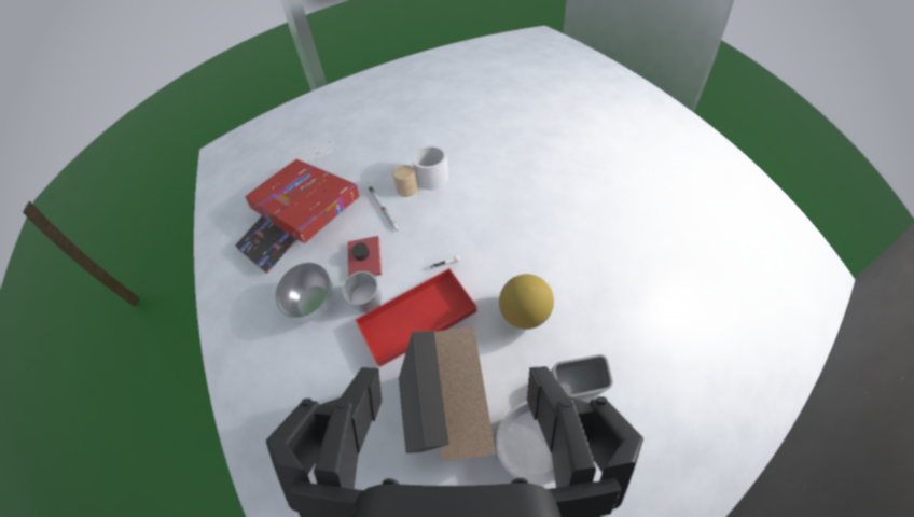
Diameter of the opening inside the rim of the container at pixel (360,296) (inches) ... 1.8
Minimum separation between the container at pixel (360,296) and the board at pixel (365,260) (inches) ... 0.3
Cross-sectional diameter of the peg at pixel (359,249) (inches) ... 0.9
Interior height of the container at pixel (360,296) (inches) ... 1.1
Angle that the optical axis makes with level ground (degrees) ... 57
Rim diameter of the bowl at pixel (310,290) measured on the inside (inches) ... 3.1
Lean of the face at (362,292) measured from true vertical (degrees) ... 88
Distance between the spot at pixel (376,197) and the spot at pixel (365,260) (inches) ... 4.7
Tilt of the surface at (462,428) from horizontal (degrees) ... 0
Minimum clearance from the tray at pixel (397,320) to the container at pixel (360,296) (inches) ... 0.3
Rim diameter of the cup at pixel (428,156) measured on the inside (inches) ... 1.9
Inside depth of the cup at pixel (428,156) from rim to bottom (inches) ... 1.6
